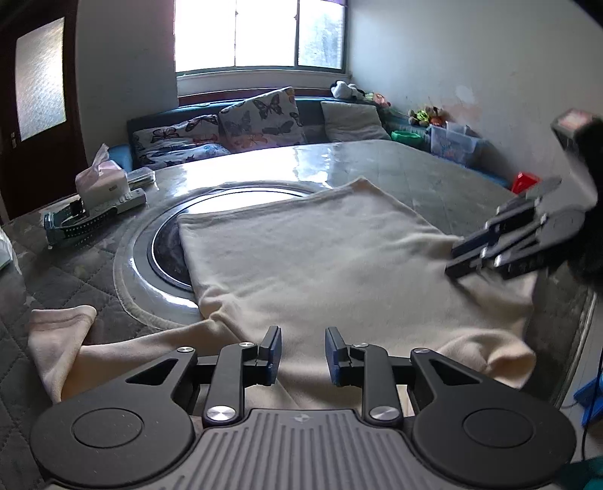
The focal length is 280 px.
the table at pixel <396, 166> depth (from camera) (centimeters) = 56
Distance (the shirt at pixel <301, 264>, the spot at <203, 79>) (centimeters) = 270
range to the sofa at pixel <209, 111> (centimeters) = 174
